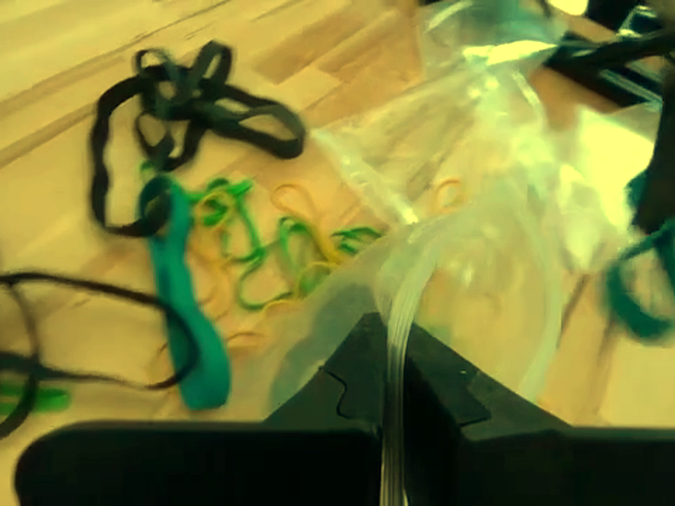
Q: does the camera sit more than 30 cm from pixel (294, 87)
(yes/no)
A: Yes.
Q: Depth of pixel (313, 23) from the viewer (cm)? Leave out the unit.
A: 51.7
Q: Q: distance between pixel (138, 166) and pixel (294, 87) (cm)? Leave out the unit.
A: 17.3
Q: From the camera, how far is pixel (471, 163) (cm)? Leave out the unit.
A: 42.5
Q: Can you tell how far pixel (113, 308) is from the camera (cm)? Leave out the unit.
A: 27.6
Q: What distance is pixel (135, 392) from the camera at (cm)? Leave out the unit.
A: 25.1
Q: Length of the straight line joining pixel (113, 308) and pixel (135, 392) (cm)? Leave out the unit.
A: 5.7
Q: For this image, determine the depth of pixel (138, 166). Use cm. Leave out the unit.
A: 34.3
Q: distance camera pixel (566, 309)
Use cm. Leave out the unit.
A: 34.8
